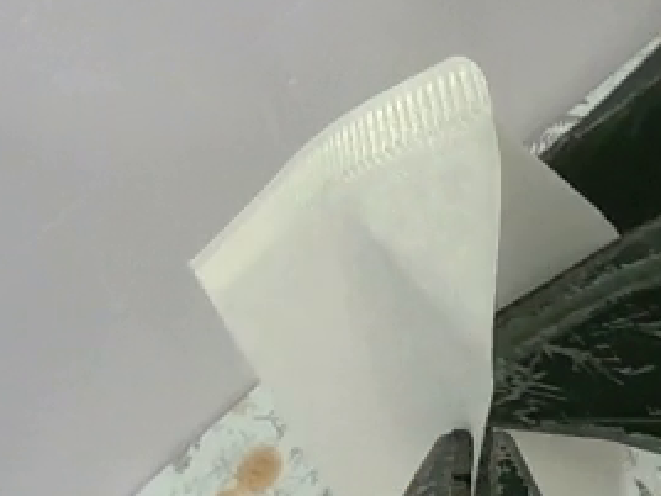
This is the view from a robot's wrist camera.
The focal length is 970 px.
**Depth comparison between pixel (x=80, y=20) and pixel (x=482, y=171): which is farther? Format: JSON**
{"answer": "pixel (x=80, y=20)"}

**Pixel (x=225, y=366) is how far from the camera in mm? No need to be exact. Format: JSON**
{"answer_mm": 793}

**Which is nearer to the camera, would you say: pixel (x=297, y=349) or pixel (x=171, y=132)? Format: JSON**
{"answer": "pixel (x=297, y=349)"}

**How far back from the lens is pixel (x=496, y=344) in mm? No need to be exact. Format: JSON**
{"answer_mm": 151}

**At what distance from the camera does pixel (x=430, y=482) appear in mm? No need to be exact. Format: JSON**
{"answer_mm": 118}

